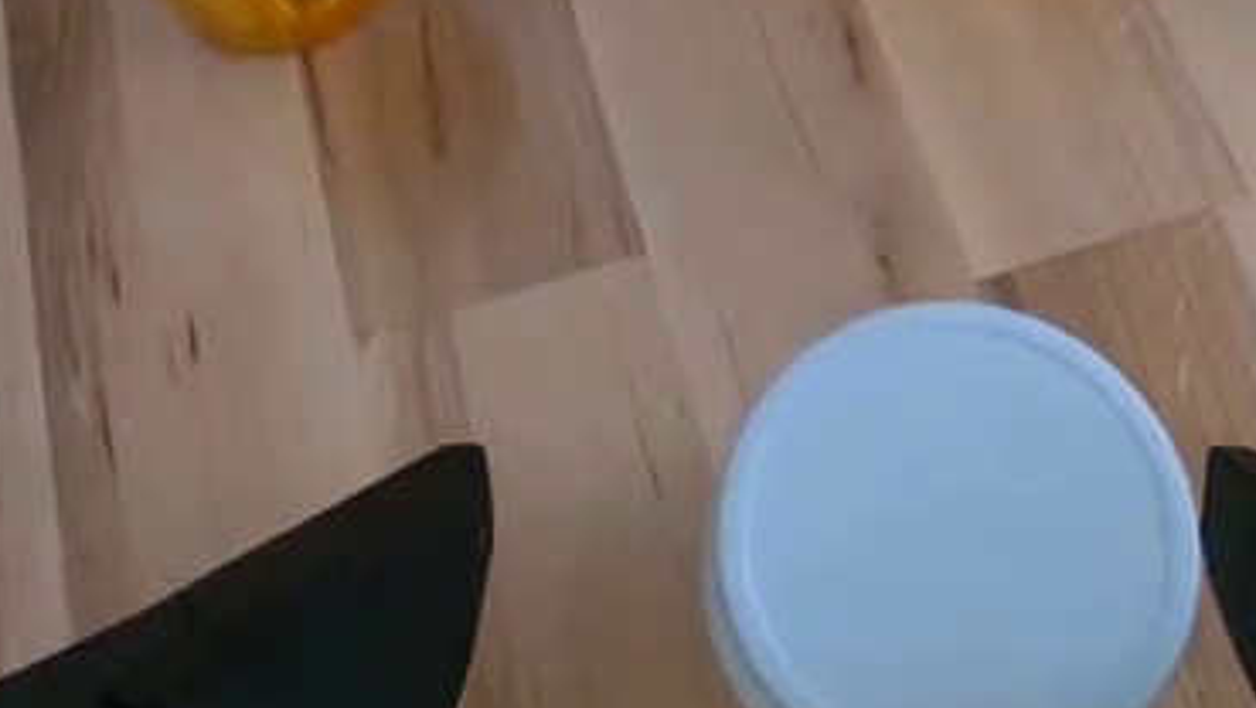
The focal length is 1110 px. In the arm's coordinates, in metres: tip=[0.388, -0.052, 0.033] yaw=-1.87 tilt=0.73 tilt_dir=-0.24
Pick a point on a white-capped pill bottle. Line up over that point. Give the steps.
White-capped pill bottle: at (961, 546)
Going straight down, the gripper lands at: (865, 486)
Gap right in the image: about 0.006 m
Gap up in the image: about -0.010 m
Image right, in the arm's axes = (cos(yaw), sin(yaw)) = (cos(-1.87), sin(-1.87)) = (-0.295, -0.956)
Image up, in the arm's axes = (-sin(yaw), cos(yaw)) = (0.956, -0.295)
Move = gap right * image right + gap up * image up = 0.006 * (-0.295, -0.956) + (-0.010) * (0.956, -0.295) = (-0.011, -0.003) m
Goal = tip + move = (0.388, -0.052) + (-0.011, -0.003) = (0.377, -0.055) m
Distance to move = sqrt((-0.011)^2 + (-0.003)^2) = 0.011 m
Lined up to begin with (within 0.02 m)? 0.011 < 0.02, so yes
